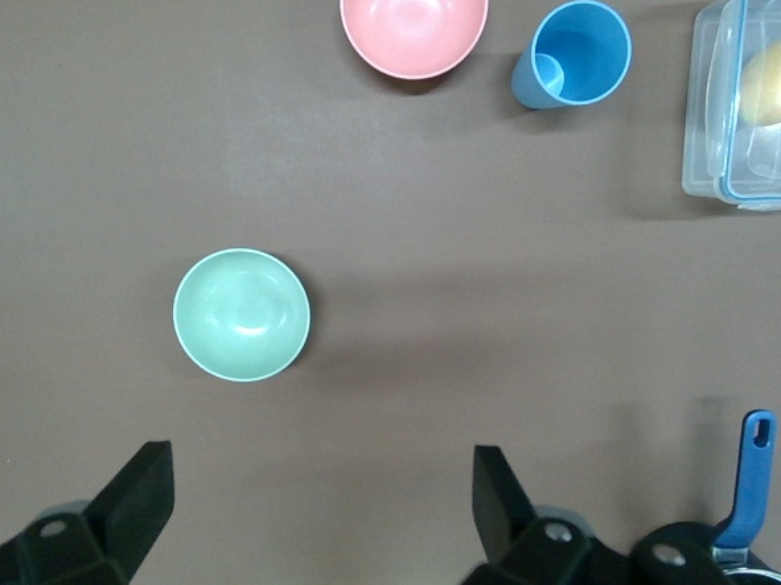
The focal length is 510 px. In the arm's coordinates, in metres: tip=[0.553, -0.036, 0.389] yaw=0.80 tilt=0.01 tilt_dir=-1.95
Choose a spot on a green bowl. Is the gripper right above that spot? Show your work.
Green bowl: pixel (242, 310)
Going straight down, the gripper lands at: (349, 282)
Offset right in the image ≈ -0.116 m
Offset up in the image ≈ -0.029 m
Image right, in the arm's axes = (cos(yaw), sin(yaw)) = (cos(0.80), sin(0.80)) = (0.697, 0.717)
Image up, in the arm's axes = (-sin(yaw), cos(yaw)) = (-0.717, 0.697)
Move = offset right × image right + offset up × image up = -0.116 × (0.697, 0.717) + (-0.029) × (-0.717, 0.697) = (-0.060, -0.103) m
Target = tip + move = (0.553, -0.036) + (-0.060, -0.103) = (0.493, -0.139) m
Length of the move = √((-0.060)² + (-0.103)²) = 0.119 m
Lined up (within 0.02 m)? 0.119 ≥ 0.02, so no
